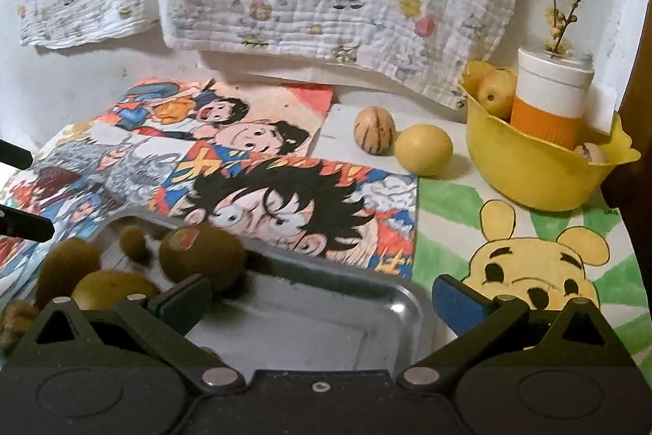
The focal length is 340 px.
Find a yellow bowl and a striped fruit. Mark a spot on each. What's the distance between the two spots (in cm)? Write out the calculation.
Yellow bowl: pixel (541, 175), depth: about 26.9 cm
Striped fruit: pixel (375, 131), depth: about 37.0 cm
Difference in the image plane: about 15.2 cm
Depth difference = 37.0 - 26.9 = 10.1 cm
Distance = sqrt(difference in the image plane^2 + depth difference^2) = sqrt(15.2^2 + 10.1^2) = 18.2 cm
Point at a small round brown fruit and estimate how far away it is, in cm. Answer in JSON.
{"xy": [101, 289], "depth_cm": 18.2}
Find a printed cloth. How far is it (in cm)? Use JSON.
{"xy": [247, 117], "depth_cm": 46.2}
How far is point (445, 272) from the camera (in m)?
0.261
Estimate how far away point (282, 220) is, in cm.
30.9
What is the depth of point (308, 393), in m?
0.052
